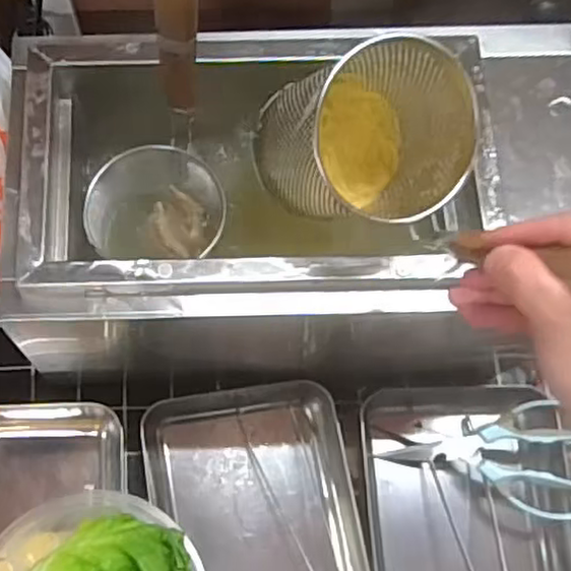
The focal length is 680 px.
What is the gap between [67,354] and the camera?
0.702m

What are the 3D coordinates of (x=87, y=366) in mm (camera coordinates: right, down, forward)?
(-215, 88, 706)

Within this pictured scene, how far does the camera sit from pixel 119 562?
1.438 feet

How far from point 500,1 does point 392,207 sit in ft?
0.872

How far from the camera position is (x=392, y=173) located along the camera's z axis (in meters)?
0.571

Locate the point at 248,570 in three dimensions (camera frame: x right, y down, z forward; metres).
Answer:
(-0.039, 0.286, 0.663)

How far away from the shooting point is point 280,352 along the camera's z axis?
73.8cm

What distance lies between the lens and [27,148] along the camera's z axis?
20.23 inches

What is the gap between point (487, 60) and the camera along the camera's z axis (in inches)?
23.87

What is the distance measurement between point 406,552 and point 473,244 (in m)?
0.412

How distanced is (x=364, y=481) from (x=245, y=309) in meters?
0.224

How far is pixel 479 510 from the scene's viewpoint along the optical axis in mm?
734

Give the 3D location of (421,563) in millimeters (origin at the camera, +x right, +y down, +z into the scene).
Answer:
(134, 288, 711)

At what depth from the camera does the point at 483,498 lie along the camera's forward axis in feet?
2.409

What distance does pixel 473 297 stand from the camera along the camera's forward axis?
41.9 centimetres

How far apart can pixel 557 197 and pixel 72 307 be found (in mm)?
385
